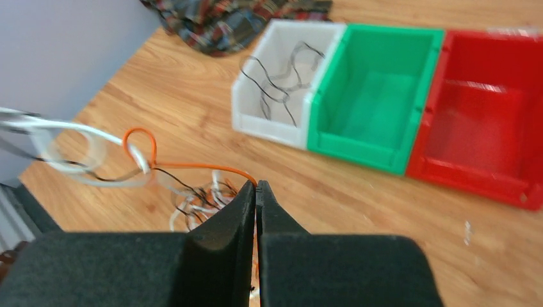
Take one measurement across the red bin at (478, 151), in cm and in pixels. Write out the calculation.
Actual size ≈ 18.0 cm
Edges: (473, 192), (517, 35)
Apparent size = √((517 - 473)² + (192 - 35)²) = 163 px
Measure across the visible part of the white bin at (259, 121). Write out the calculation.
Actual size ≈ 18.6 cm
Edges: (262, 137), (300, 21)
Apparent size = √((300 - 262)² + (137 - 21)²) = 122 px
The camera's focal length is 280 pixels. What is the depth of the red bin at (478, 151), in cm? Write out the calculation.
Distance from the camera = focal length × actual size / apparent size = 280 × 18.0 / 163 = 30.9 cm
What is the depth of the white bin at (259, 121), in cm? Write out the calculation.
Distance from the camera = focal length × actual size / apparent size = 280 × 18.6 / 122 = 42.7 cm
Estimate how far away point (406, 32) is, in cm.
34.6
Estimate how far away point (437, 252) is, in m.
0.291
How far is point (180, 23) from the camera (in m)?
0.597
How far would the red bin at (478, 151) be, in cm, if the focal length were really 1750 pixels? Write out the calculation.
Distance from the camera = focal length × actual size / apparent size = 1750 × 18.0 / 163 = 193.3 cm
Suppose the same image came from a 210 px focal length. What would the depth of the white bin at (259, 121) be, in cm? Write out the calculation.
Distance from the camera = focal length × actual size / apparent size = 210 × 18.6 / 122 = 32.0 cm
